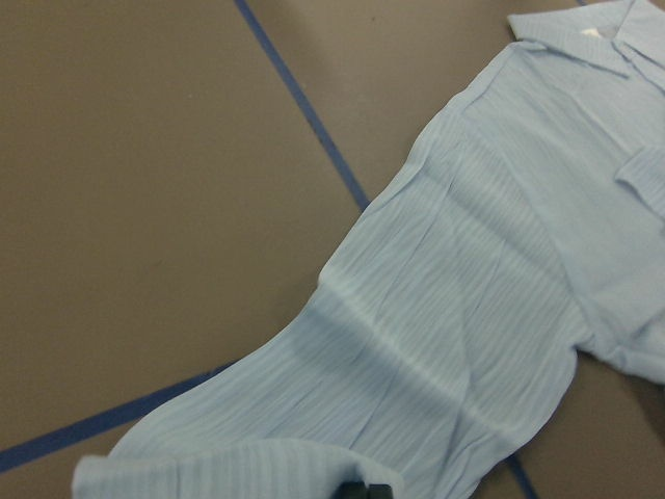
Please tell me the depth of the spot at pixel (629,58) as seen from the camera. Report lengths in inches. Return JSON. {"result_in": 18.6}
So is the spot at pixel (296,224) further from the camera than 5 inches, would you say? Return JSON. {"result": true}
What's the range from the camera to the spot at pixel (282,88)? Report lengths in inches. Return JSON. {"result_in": 14.1}
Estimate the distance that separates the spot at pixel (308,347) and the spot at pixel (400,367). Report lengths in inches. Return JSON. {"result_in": 2.1}
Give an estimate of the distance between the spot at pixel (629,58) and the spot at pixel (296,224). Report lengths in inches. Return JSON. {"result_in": 15.6}
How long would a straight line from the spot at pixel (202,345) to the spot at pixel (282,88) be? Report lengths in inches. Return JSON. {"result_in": 7.9}
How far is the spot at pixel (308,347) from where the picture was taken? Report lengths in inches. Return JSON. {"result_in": 10.6}
